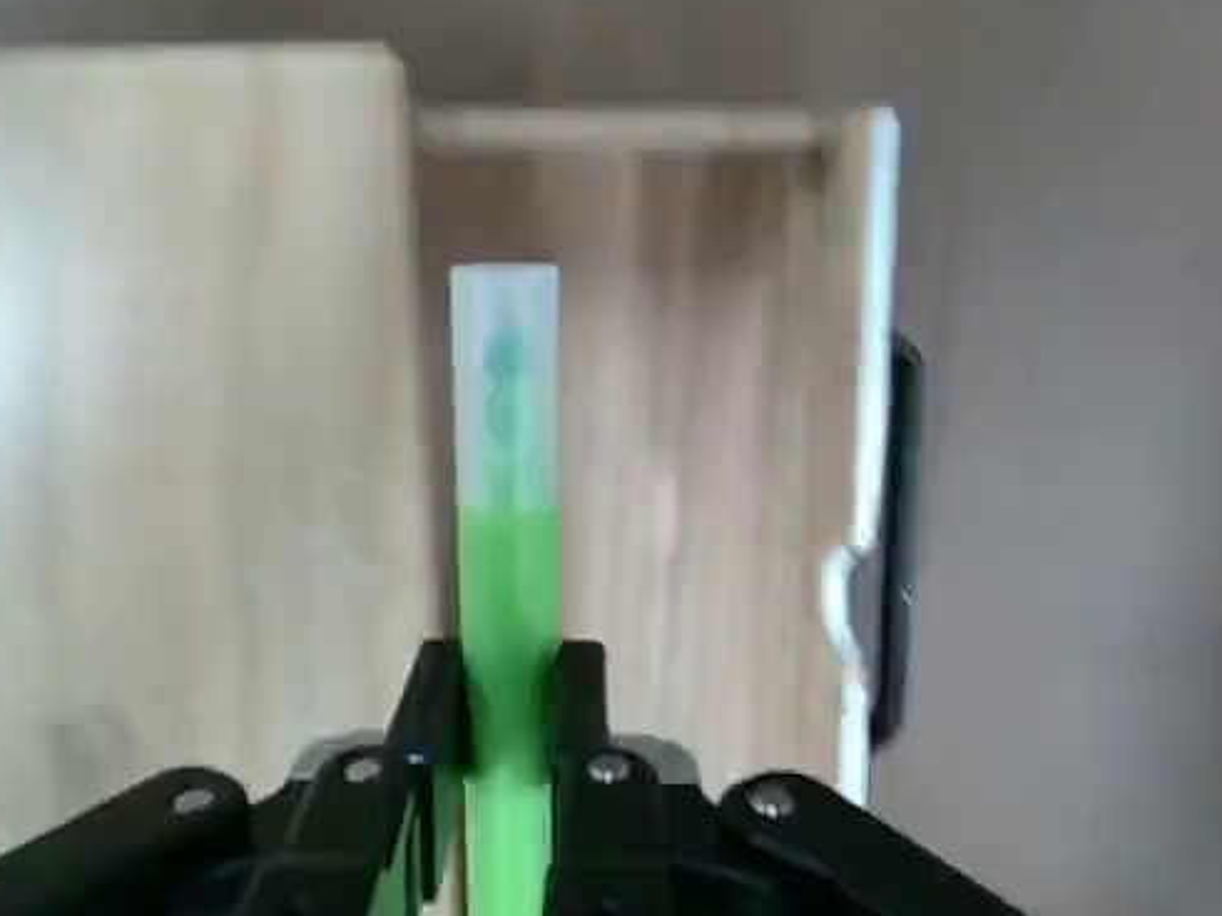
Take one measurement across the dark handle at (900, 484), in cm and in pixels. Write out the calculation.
Actual size ≈ 21.6 cm
Edges: (886, 743), (909, 341)
Apparent size = √((909 - 886)² + (743 - 341)²) = 403 px
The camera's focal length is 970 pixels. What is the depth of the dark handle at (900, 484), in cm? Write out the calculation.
Depth = focal length × actual size / apparent size = 970 × 21.6 / 403 = 52.0 cm
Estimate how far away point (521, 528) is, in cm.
14.8
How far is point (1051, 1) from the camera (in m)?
0.470
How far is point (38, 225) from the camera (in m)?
0.239
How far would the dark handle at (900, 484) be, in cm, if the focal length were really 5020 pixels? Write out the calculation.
Depth = focal length × actual size / apparent size = 5020 × 21.6 / 403 = 269.1 cm
